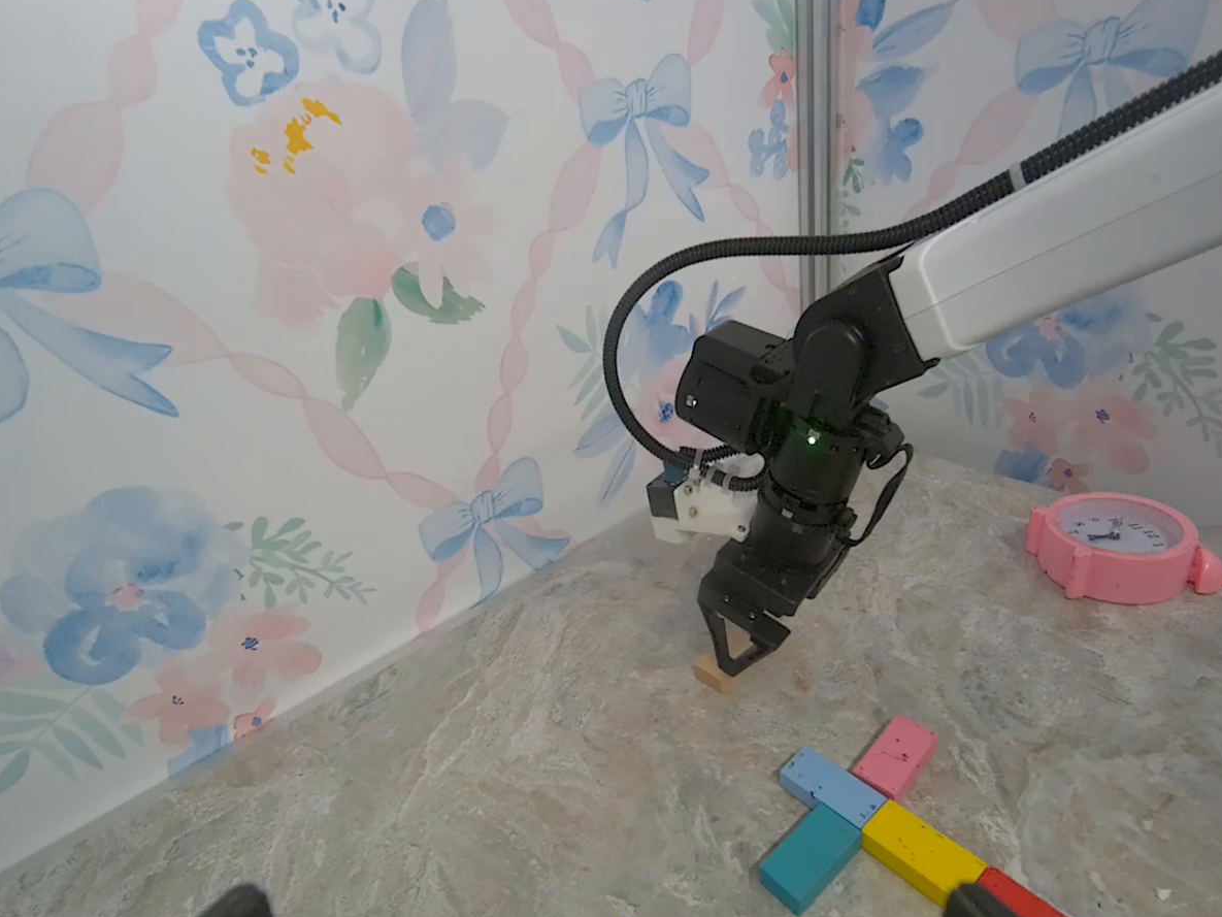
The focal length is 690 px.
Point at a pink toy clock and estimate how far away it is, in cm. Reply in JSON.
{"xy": [1116, 548], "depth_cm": 57.0}
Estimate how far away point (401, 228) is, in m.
0.59
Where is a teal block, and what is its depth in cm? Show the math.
Position in the image: (814, 853)
Endpoints: (775, 895), (846, 819)
Apparent size = √((846 − 775)² + (895 − 819)²) = 104 px
Actual size ≈ 6.2 cm
Depth = focal length × actual size ÷ apparent size = 690 × 6.2 ÷ 104 = 41.1 cm
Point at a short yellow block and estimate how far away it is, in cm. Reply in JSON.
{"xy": [937, 865], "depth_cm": 38.5}
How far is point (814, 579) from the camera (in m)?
0.47
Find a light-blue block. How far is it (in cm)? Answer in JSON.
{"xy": [827, 784], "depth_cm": 44.0}
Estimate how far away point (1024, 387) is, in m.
0.75
